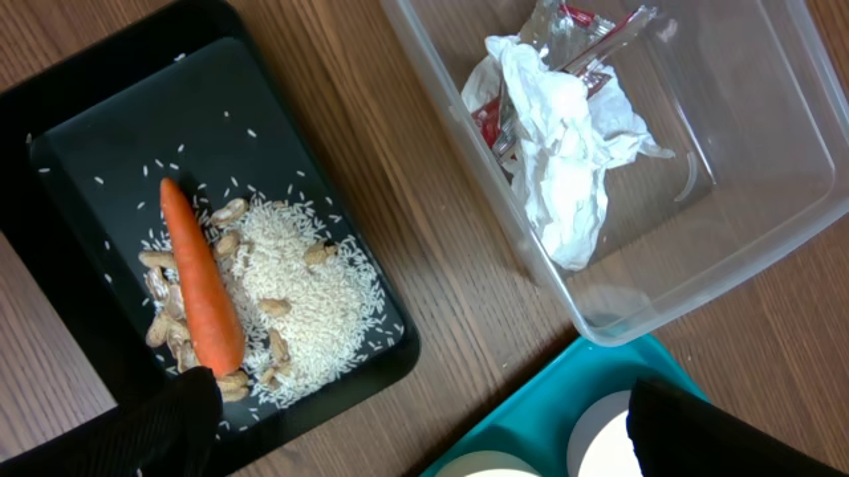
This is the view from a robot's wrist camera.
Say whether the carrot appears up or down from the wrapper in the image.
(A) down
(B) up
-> (A) down
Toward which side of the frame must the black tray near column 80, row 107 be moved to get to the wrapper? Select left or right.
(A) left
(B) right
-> (B) right
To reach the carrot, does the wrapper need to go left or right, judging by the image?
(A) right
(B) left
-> (B) left
